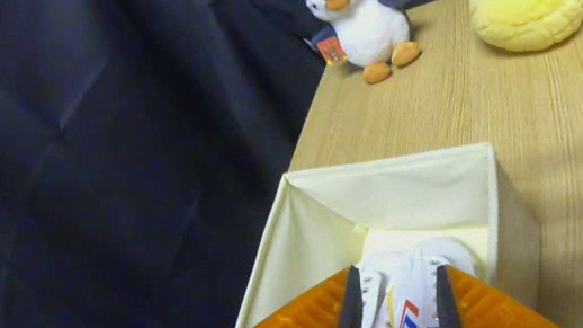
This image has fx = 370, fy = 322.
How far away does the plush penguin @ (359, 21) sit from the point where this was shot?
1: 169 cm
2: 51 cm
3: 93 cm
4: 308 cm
2
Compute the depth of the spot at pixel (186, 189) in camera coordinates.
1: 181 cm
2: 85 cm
2
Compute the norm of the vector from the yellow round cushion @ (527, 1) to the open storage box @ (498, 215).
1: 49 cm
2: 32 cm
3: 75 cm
2
